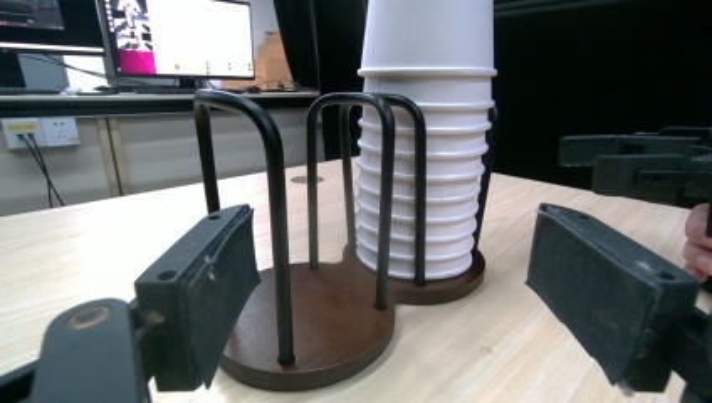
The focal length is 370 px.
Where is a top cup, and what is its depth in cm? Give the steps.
Pixel: (424, 32)
Edge pixels: (365, 34), (492, 34)
Size in the image = 492 - 365 = 127 px
Physical size: about 7.5 cm
Depth = focal length * physical size / size in the image = 370 * 7.5 / 127 = 21.9 cm
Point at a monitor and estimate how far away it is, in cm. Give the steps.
Pixel: (182, 39)
Edge pixels: (108, 43), (252, 43)
Size in the image = 252 - 108 = 144 px
Physical size: about 62.7 cm
Depth = focal length * physical size / size in the image = 370 * 62.7 / 144 = 161.1 cm
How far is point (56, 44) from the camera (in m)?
1.38
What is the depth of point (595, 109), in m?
0.69
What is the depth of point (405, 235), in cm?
23.3
